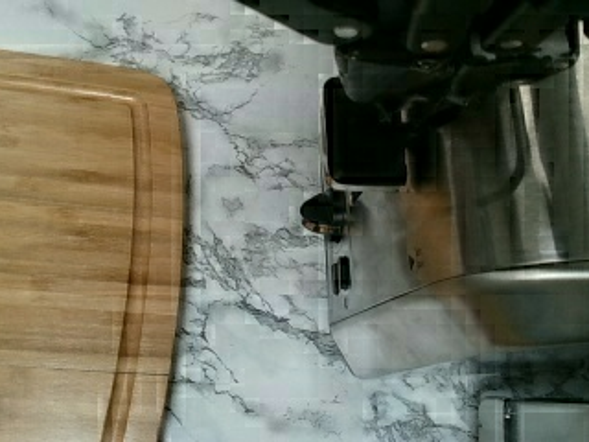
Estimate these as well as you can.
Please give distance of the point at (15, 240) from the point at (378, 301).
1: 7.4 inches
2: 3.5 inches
1
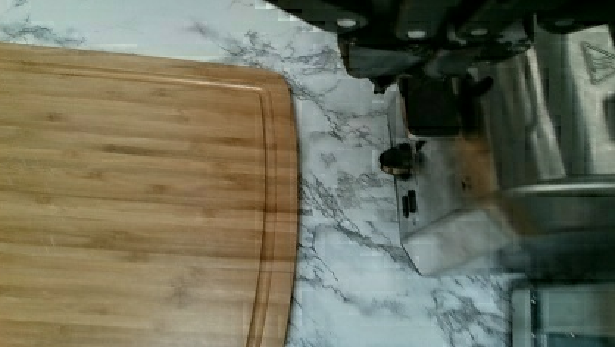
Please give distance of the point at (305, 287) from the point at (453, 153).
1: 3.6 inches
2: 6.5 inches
2
